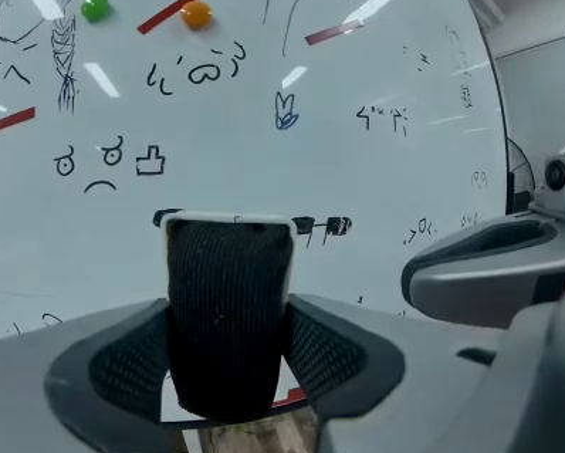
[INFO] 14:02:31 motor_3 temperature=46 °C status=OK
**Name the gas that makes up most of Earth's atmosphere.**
Nitrogen

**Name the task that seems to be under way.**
Wiping a whiteboard

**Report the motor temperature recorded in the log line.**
The motor temperature recorded is 46 °C.

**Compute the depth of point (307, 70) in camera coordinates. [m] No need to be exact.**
0.19 m

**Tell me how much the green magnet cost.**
I can't tell its price from a photo.

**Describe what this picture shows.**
A gripper holds a dark, ribbed eraser with a pale edge in front of a whiteboard covered in doodled faces and other small drawings.

